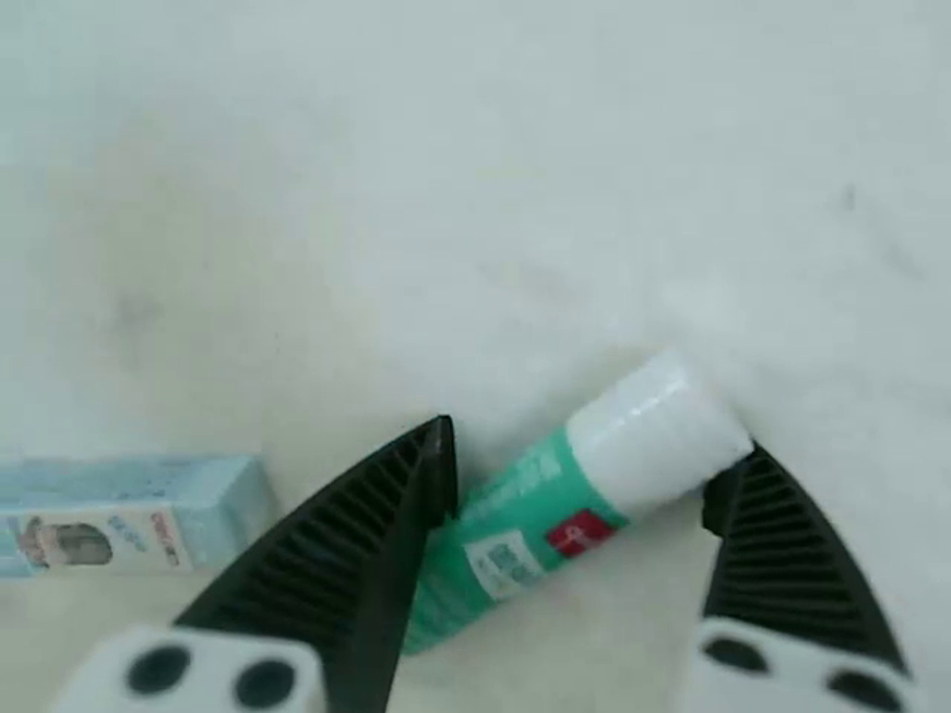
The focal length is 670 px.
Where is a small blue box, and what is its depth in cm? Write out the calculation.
Location: (128, 511)
Edges: (136, 458), (139, 572)
Apparent size = √((139 - 136)² + (572 - 458)²) = 114 px
Actual size ≈ 2.3 cm
Distance from the camera = focal length · actual size / apparent size = 670 · 2.3 / 114 = 13.5 cm
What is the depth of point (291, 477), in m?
0.140
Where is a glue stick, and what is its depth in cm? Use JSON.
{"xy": [572, 520], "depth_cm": 11.8}
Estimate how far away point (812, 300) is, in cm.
11.5
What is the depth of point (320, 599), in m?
0.092
